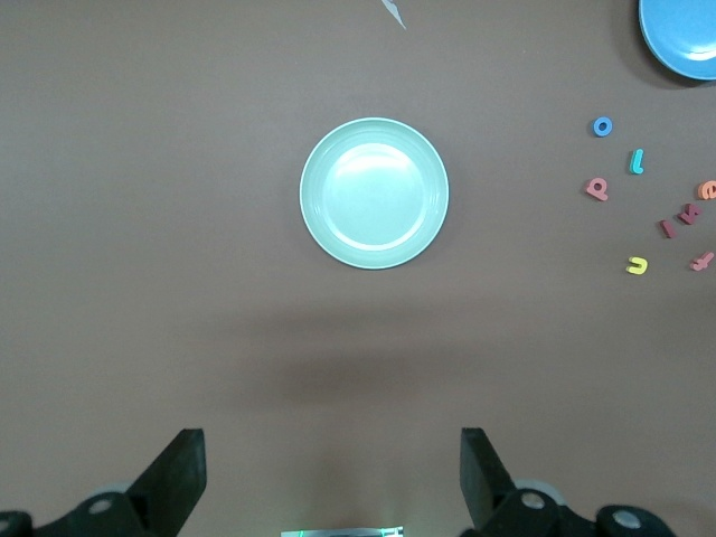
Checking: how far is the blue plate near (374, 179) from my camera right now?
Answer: 59.1cm.
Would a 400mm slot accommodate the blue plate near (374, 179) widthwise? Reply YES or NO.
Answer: YES
